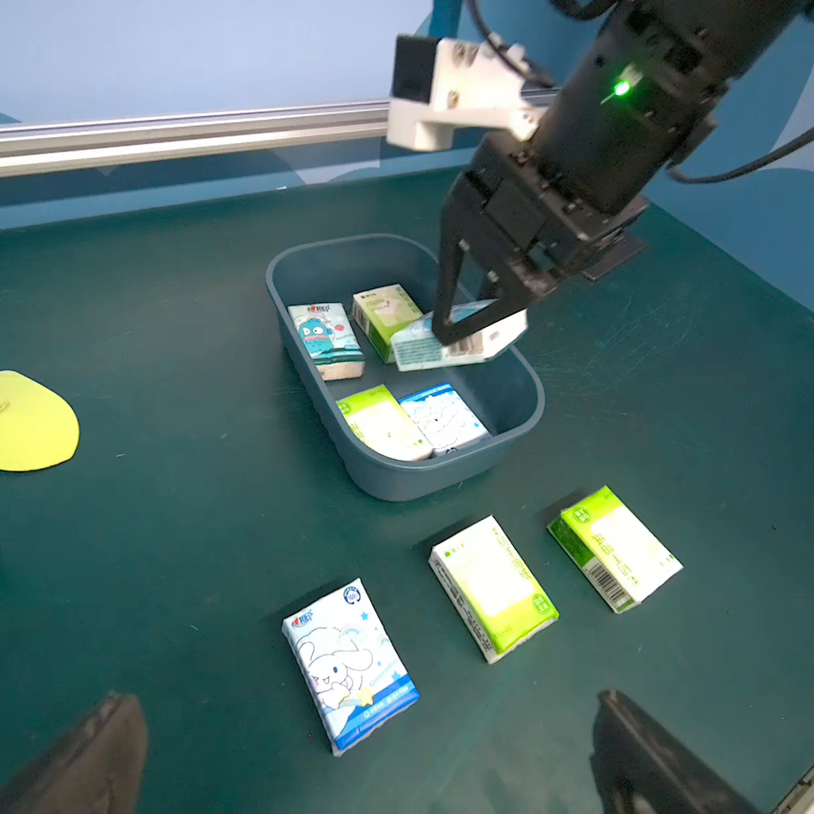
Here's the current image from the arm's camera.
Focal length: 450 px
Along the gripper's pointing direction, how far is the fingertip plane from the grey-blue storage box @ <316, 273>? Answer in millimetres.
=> 380 mm
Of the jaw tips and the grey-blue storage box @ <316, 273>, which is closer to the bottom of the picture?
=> the jaw tips
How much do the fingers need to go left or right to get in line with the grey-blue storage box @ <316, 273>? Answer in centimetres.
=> left by 4.8 cm
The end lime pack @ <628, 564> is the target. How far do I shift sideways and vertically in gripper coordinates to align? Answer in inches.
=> right by 6.9 in; down by 4.8 in
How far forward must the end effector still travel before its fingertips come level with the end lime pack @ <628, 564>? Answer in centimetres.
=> 17.6 cm
